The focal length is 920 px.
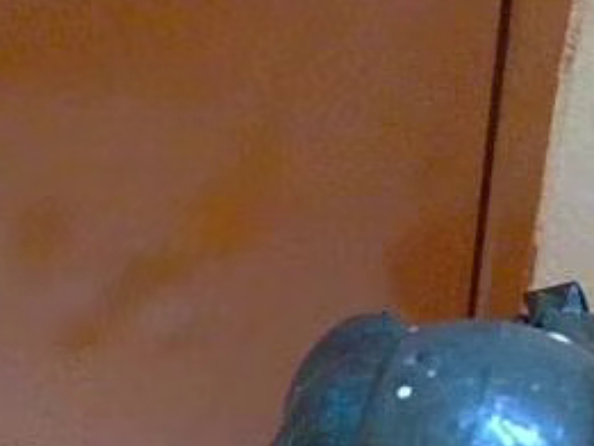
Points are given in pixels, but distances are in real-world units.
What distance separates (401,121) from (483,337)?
21.10 inches

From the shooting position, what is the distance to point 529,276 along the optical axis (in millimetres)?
615

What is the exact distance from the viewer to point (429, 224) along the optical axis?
2.069 ft

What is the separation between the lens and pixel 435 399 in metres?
0.061

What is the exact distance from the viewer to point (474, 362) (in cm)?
6.3

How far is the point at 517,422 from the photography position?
0.059 m

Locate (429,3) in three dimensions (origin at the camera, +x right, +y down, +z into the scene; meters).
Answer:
(0.078, -0.127, 0.542)

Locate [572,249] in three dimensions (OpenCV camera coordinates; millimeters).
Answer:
(181, 17, 591)

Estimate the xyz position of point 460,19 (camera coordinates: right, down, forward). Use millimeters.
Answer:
(96, -118, 539)

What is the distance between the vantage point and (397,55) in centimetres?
56.9

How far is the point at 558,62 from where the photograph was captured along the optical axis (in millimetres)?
520

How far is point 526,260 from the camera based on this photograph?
1.991 ft

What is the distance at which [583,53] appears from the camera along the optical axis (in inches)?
20.44
